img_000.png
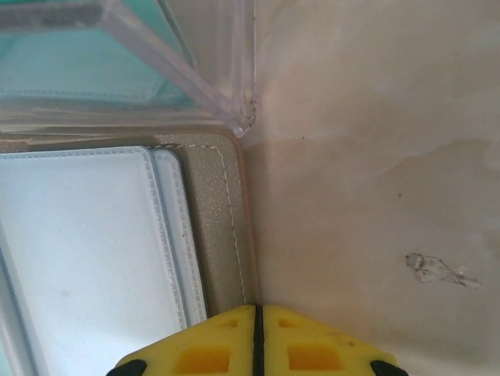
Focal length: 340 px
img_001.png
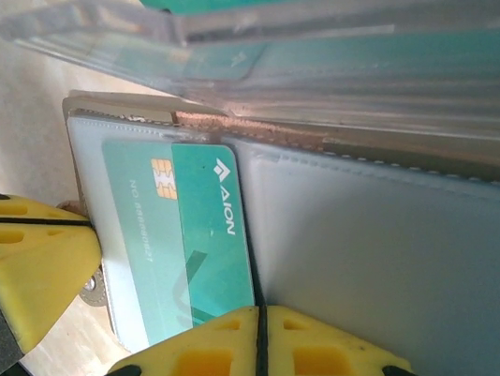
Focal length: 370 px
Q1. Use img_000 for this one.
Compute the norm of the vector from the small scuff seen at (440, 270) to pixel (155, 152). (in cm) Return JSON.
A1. {"answer_cm": 7.2}

